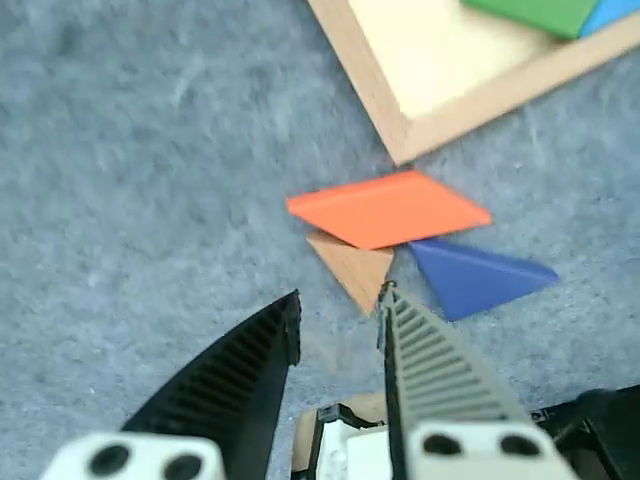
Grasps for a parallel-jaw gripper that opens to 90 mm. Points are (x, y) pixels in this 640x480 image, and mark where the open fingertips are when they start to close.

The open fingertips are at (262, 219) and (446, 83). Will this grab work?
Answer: No

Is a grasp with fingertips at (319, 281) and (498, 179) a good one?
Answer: Yes

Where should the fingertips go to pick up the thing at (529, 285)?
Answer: [[310, 280], [517, 203]]

